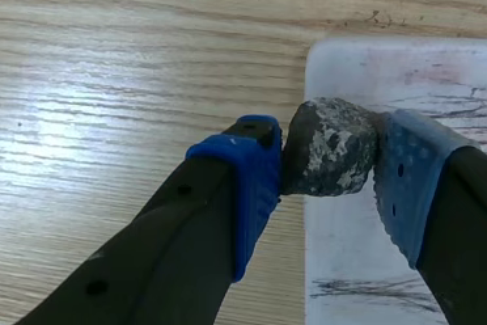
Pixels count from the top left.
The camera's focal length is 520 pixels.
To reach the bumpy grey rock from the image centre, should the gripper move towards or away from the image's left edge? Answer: away from
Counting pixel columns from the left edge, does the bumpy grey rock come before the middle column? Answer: no
